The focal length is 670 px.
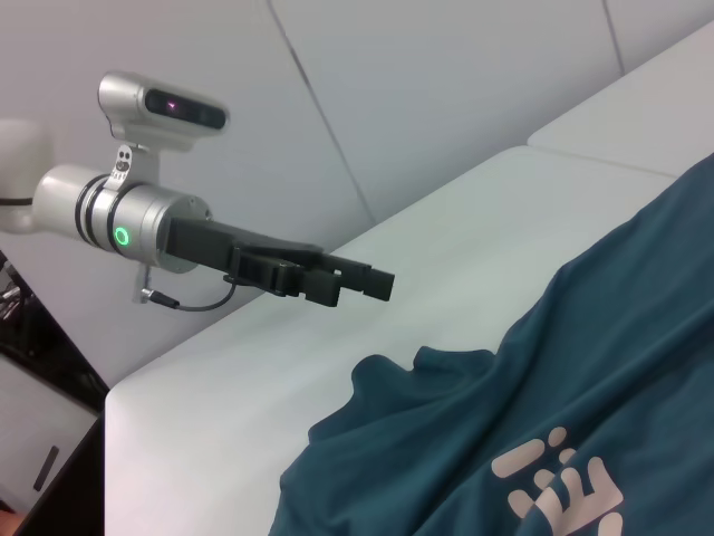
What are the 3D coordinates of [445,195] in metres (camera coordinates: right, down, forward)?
(0.101, -0.092, 0.831)

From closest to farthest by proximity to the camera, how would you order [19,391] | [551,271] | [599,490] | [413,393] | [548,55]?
[599,490], [413,393], [551,271], [548,55], [19,391]

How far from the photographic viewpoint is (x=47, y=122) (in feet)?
2.38

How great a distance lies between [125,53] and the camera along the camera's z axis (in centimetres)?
73.8

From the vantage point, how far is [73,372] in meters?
1.72

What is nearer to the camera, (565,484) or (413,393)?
(565,484)

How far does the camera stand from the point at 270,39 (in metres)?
0.79

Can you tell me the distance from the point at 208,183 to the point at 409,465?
0.48m

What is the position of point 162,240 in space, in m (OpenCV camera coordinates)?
(-0.143, -0.021, 0.483)

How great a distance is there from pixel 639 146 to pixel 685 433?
1.316 feet

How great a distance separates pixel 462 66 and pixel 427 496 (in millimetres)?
595

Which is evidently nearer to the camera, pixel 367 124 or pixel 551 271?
pixel 551 271

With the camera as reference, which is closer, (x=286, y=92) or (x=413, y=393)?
(x=413, y=393)

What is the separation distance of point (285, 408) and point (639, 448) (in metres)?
0.31

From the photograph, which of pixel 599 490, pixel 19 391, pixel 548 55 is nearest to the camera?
pixel 599 490

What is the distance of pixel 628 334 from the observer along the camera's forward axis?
0.47 m

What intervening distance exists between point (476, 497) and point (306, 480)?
0.410 feet

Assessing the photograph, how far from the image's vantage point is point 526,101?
891mm

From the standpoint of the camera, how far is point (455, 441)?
455 millimetres

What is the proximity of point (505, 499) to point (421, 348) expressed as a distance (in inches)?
7.15

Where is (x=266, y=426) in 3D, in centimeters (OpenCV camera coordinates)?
(-8.5, 13.5, 59.1)

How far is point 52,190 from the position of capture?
0.51 meters

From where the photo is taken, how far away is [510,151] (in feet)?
2.80
